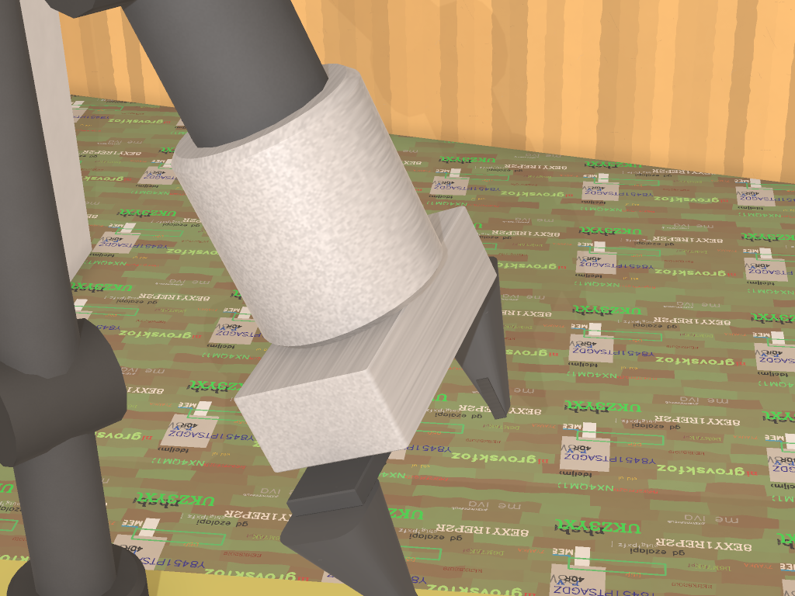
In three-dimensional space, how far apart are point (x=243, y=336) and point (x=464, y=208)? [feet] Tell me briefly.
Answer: The distance is about 6.8 feet.
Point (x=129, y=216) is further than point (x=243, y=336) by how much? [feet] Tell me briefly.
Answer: I'd say 1.3 feet.
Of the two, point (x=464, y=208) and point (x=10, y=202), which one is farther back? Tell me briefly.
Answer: Point (x=10, y=202).
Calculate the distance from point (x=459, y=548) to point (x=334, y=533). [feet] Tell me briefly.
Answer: That's roughly 5.4 feet.
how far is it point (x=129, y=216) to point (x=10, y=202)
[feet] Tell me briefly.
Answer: I get 7.5 feet.
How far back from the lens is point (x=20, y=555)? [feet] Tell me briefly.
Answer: Roughly 6.8 feet from the viewpoint.
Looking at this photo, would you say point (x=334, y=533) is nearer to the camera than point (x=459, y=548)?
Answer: yes
